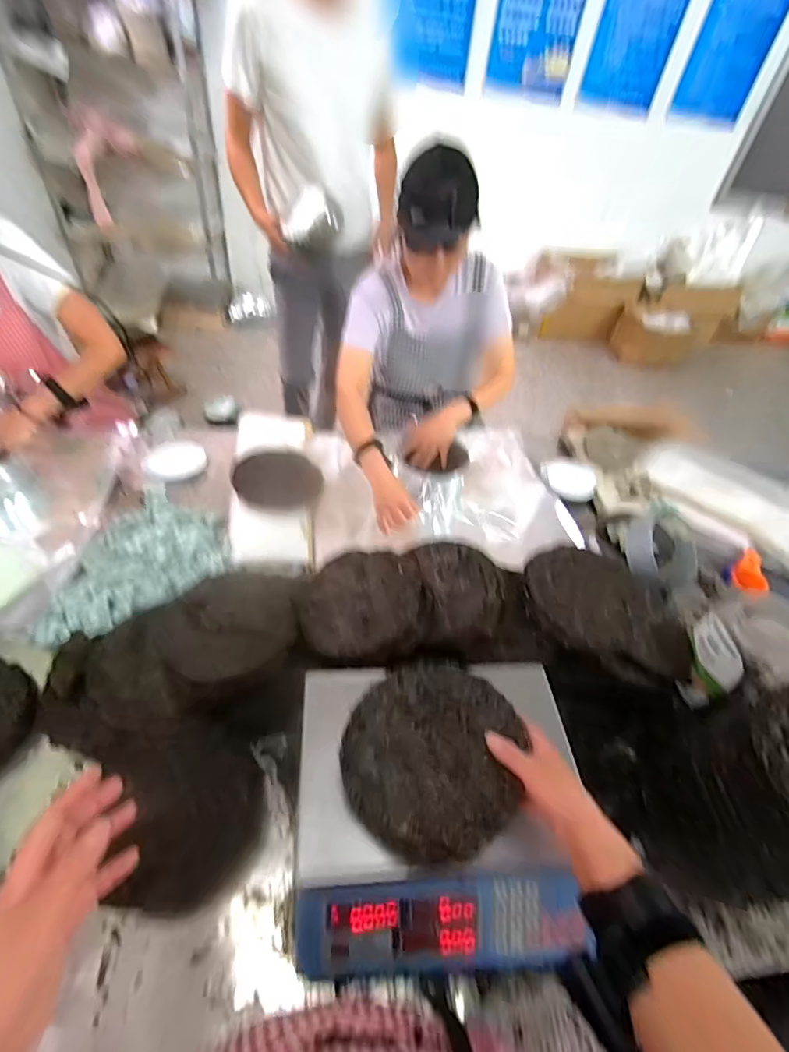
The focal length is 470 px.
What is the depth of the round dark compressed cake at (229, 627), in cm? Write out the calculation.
Endpoints: (158, 634), (297, 634)
True span: about 22.0 cm
Span in the image = 297 - 158 = 139 px
Distance from the camera = focal length * true span / span in the image = 470 * 22.0 / 139 = 74.4 cm
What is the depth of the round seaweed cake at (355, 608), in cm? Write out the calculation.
Endpoints: (297, 608), (426, 608)
True span: about 21.2 cm
Span in the image = 426 - 297 = 129 px
Distance from the camera = focal length * true span / span in the image = 470 * 21.2 / 129 = 77.2 cm
